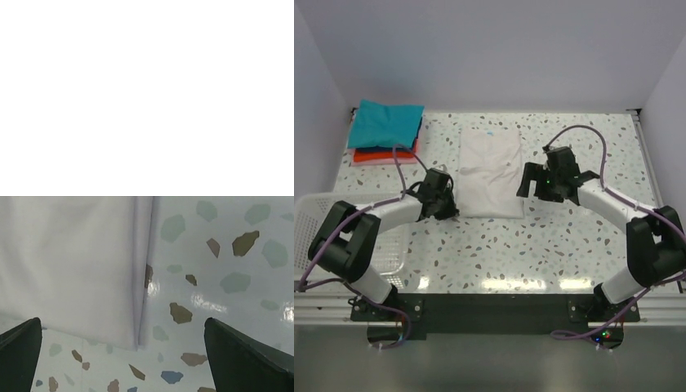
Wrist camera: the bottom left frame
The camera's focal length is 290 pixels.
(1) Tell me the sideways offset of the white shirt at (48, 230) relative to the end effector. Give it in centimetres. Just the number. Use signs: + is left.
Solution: +6.6
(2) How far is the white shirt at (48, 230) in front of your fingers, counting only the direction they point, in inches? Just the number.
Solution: 4.6
